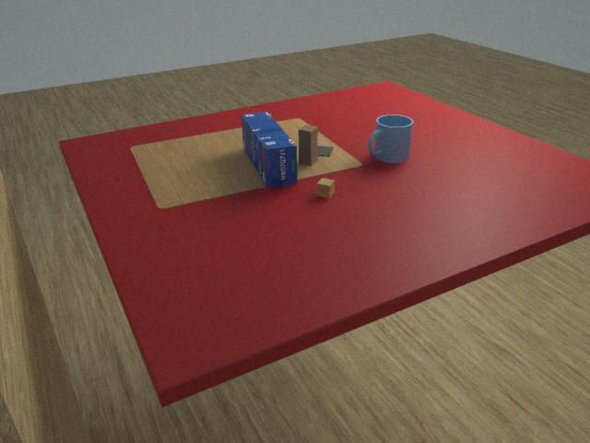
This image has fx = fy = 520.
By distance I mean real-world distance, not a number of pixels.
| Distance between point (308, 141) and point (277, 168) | 113 mm |
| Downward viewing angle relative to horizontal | 31° |
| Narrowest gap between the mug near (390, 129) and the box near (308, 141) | 105 mm |
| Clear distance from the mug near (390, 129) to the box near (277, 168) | 168 mm |
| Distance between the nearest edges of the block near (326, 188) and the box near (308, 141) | 105 mm |
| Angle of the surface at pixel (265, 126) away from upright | 90° |
